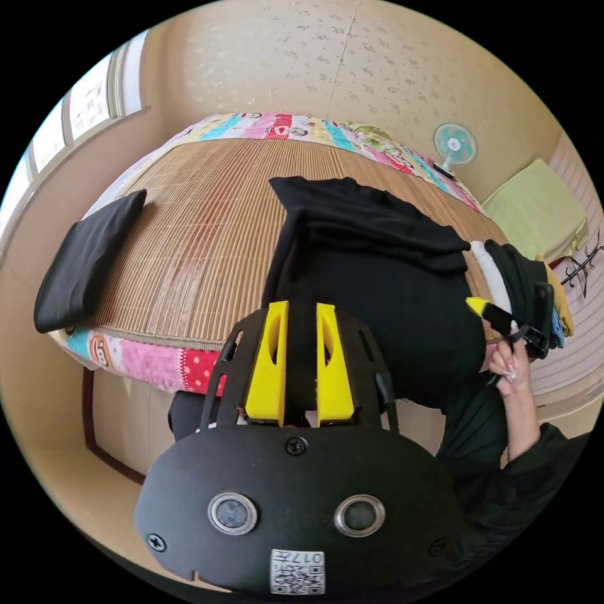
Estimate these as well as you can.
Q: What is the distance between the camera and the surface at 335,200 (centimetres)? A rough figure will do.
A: 46 cm.
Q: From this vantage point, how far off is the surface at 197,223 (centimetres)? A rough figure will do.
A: 38 cm.
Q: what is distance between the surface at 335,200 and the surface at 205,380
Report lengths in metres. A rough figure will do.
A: 0.55 m.
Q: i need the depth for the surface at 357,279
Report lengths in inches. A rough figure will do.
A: 14 in.
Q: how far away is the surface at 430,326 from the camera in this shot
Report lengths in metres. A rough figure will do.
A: 0.35 m.
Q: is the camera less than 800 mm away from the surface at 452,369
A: Yes.
